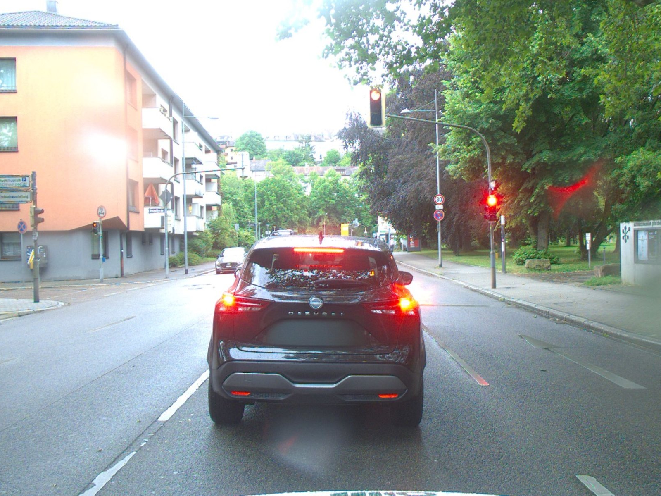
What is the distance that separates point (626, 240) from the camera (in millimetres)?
20495

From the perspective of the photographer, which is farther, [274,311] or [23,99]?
[23,99]

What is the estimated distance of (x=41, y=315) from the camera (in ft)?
56.8

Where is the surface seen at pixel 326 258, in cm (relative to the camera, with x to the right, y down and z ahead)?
(-3, 8, 515)

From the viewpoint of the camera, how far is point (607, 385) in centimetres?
749

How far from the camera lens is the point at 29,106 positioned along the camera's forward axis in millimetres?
33418

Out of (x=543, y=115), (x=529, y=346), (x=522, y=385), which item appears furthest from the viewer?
(x=543, y=115)

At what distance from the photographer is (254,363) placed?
514 centimetres

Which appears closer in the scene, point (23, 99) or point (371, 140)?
point (23, 99)

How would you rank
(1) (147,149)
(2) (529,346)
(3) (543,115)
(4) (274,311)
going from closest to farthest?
(4) (274,311) < (2) (529,346) < (3) (543,115) < (1) (147,149)

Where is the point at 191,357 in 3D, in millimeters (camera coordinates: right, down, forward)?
(-1933, 1451, 9327)

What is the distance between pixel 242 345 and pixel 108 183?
30549 mm

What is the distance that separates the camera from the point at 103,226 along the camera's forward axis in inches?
1347

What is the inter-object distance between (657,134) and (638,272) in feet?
39.4

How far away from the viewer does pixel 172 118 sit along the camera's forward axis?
4275cm

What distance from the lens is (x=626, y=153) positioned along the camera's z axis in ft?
101

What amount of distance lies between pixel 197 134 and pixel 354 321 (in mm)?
51912

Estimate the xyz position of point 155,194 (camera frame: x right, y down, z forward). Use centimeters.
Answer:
(-1031, -301, 3963)

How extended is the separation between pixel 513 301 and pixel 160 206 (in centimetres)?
3012

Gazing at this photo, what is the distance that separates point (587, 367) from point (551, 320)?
573 centimetres

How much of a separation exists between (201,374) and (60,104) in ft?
96.0

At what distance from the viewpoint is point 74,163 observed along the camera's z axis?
3355 cm

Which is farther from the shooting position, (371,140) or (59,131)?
(371,140)
